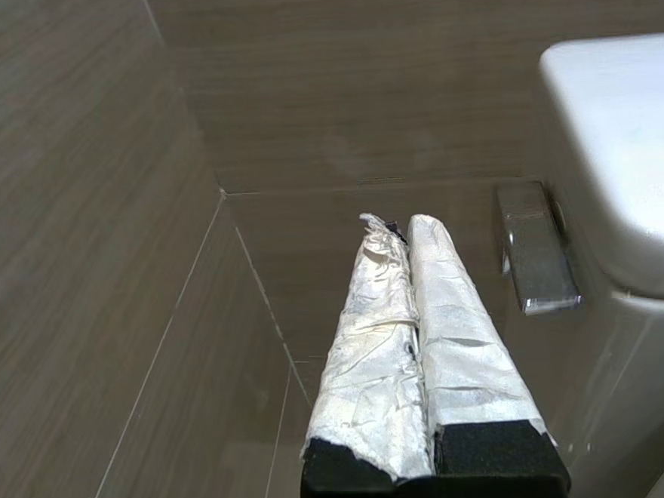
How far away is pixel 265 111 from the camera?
437mm

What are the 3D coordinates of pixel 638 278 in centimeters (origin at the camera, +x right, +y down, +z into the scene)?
(11.8, 1.1, 18.2)

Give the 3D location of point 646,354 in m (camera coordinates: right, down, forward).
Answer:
(0.130, 0.043, 0.194)

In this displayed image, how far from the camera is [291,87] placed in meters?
0.42

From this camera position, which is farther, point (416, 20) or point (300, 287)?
point (300, 287)

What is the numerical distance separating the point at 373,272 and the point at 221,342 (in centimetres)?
45.9

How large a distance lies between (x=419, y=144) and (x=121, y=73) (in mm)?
250

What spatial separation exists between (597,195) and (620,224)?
20 millimetres

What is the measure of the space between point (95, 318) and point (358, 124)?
0.26 metres

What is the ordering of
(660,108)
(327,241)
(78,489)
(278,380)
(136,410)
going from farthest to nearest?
(278,380) → (327,241) → (136,410) → (78,489) → (660,108)

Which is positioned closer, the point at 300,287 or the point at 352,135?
the point at 352,135

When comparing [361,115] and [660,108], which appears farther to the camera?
[361,115]

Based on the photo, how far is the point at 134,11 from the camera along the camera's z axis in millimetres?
402

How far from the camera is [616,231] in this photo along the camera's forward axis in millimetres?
186

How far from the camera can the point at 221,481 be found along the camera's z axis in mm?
506

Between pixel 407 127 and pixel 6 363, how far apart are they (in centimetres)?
33.9

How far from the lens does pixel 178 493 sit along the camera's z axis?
419 mm

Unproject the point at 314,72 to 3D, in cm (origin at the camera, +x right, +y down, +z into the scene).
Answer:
(-1.4, -14.5, 41.1)

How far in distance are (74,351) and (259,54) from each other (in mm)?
259

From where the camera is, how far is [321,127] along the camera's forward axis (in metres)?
0.44

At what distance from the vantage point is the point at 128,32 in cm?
39.0

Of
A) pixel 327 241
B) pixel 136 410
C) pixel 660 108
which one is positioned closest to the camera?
pixel 660 108

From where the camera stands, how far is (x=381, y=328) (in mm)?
93
